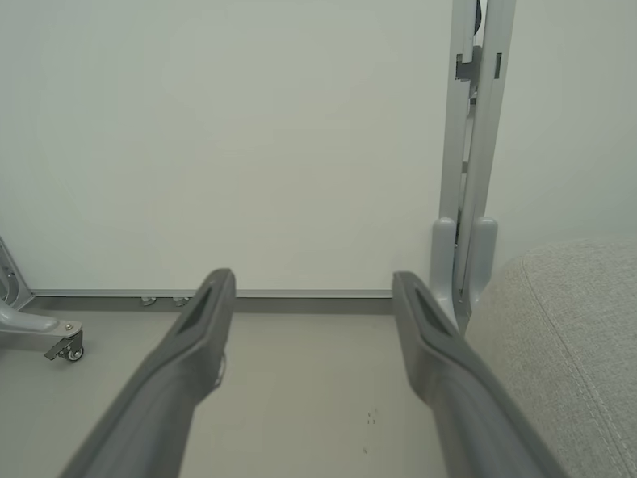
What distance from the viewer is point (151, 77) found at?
650 mm

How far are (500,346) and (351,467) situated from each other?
12.61 inches

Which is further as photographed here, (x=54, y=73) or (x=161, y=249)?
(x=161, y=249)

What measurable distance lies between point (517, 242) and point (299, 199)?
39.8 cm

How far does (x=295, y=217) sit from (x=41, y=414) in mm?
596

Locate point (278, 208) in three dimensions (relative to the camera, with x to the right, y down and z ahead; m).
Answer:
(-0.075, -0.057, 0.744)

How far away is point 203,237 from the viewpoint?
2.597 ft

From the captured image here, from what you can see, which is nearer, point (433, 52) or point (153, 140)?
point (433, 52)

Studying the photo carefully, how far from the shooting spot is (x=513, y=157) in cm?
65.5

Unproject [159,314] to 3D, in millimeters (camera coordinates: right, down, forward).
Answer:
(-377, 179, 916)

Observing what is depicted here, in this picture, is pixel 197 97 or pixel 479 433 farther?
pixel 197 97

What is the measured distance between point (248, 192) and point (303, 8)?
0.313 metres

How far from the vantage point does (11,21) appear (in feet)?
2.047

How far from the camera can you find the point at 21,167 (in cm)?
75.7

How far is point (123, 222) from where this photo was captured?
0.794 meters

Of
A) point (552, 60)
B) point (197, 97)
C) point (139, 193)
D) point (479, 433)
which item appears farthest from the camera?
point (139, 193)

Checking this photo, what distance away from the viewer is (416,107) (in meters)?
0.637

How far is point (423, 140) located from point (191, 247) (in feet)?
1.609

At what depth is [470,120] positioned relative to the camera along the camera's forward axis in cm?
64.7

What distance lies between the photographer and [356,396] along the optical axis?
2.207 feet

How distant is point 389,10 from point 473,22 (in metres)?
0.121

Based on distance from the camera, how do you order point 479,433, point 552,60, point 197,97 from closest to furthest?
1. point 479,433
2. point 552,60
3. point 197,97

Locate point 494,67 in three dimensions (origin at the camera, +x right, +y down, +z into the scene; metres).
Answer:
(0.260, -0.255, 0.601)
